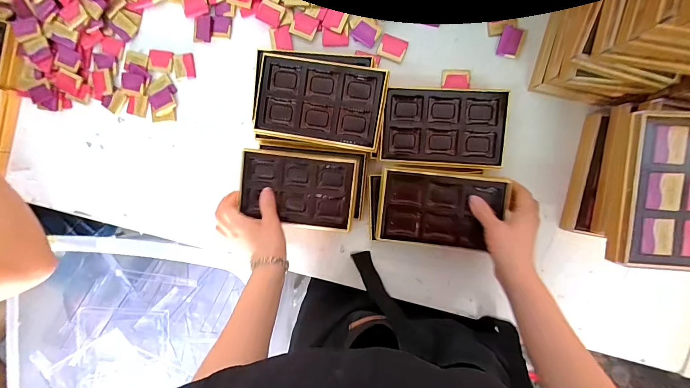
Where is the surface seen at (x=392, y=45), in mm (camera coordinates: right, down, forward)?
(71, -223, 509)

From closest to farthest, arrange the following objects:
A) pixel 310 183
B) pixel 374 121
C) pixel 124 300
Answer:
pixel 374 121
pixel 310 183
pixel 124 300

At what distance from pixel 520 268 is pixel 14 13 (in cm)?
86.4

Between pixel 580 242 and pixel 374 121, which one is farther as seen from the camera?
pixel 580 242

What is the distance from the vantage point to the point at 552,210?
0.509 m

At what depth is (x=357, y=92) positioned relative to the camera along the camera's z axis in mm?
437

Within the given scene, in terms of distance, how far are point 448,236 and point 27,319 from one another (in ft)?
2.743

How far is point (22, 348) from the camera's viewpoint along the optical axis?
68.2 cm

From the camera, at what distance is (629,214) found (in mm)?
370

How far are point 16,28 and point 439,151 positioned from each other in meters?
0.710

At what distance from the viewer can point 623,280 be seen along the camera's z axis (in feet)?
1.650

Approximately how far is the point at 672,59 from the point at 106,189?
790mm

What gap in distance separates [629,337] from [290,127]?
1.925 feet

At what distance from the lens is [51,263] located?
56.9cm

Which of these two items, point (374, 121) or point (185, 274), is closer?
point (374, 121)

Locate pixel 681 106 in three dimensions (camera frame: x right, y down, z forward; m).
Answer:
(0.379, -0.099, 0.383)

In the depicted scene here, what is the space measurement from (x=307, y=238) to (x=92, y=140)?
40.7cm

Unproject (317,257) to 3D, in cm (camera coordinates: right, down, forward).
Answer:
(-4.4, 10.3, 55.0)

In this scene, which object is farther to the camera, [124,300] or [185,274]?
[185,274]

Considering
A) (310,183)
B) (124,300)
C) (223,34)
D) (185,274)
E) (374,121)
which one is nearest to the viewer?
(374,121)

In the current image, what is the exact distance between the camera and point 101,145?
0.581m

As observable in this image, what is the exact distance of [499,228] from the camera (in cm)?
40.9

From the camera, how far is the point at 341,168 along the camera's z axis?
1.576 feet
